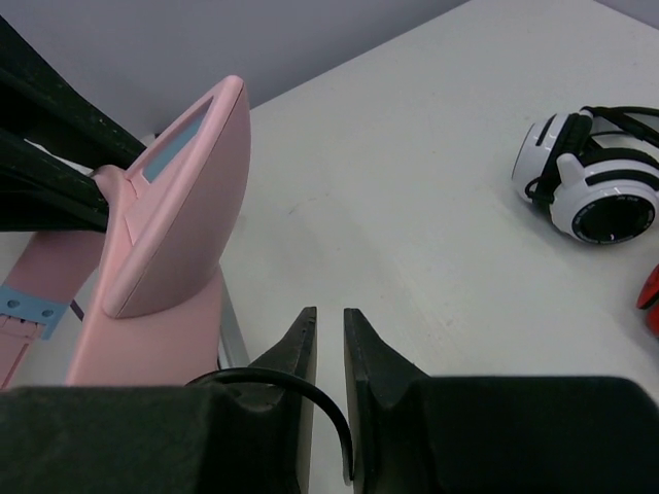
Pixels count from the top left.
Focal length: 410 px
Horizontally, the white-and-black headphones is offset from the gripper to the right.
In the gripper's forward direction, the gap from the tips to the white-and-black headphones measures 192 millimetres.
